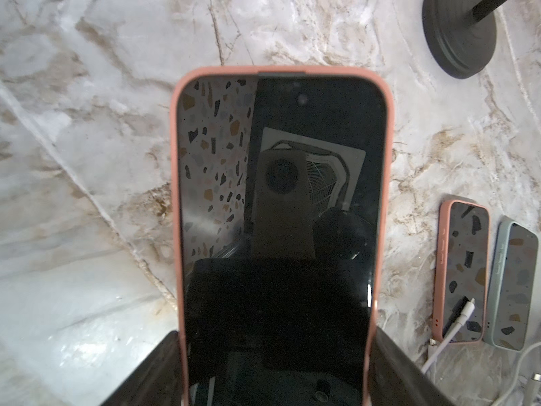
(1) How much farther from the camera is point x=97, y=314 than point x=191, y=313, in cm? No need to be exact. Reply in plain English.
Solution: Around 7 cm, I think.
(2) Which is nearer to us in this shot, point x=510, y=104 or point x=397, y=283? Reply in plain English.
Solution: That's point x=397, y=283.
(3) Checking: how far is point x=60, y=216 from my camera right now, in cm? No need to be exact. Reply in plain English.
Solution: Its depth is about 14 cm.
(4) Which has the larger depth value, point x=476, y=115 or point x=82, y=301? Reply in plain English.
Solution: Point x=476, y=115.
